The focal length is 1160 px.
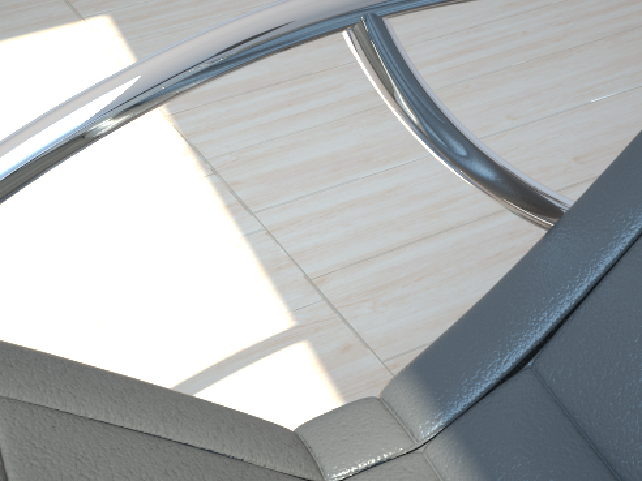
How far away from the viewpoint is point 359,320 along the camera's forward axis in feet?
5.35

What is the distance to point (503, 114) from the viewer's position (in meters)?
2.14

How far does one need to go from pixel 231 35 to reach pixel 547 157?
1.29m

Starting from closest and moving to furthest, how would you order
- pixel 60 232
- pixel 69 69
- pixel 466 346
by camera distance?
pixel 466 346
pixel 60 232
pixel 69 69

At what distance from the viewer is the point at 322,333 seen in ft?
5.30

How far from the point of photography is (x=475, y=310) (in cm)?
87

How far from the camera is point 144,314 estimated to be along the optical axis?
68.0 inches

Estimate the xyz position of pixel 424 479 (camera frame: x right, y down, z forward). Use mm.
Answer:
(73, 167, 805)

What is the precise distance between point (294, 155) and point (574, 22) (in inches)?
30.6

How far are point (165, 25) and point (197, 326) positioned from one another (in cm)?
135

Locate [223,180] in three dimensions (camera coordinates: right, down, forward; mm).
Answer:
(-170, -106, 2070)

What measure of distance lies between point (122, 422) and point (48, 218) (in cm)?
136

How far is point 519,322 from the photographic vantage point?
0.84 m

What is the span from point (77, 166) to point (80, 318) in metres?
0.54

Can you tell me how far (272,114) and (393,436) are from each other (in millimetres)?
1518

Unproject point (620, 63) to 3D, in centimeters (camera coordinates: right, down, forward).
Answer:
(60, -35, 227)

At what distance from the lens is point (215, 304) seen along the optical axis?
172 cm

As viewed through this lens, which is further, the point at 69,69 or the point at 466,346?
the point at 69,69

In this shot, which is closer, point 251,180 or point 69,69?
point 251,180

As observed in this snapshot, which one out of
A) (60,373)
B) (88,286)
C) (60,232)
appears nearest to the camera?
(60,373)

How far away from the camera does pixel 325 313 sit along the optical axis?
65.2 inches

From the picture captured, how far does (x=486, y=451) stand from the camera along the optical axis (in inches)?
31.2

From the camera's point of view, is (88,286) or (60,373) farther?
(88,286)
